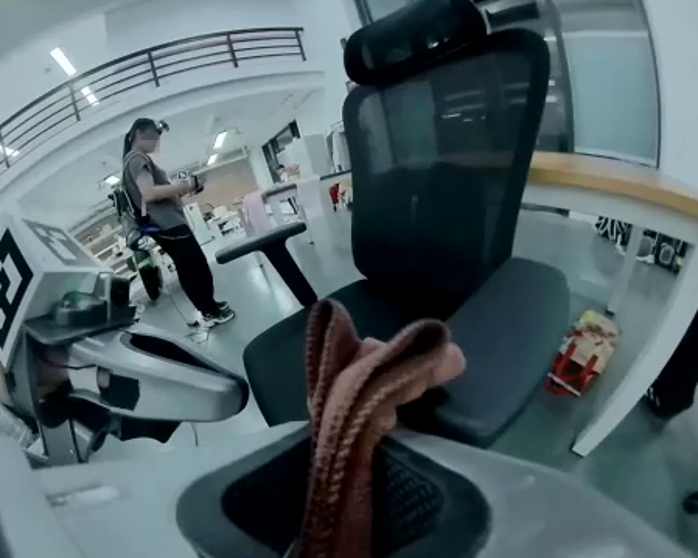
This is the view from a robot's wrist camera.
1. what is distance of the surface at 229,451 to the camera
0.058 metres
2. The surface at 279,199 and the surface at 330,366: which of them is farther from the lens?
The surface at 279,199
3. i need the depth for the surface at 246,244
0.539 metres
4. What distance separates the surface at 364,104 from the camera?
0.554 metres
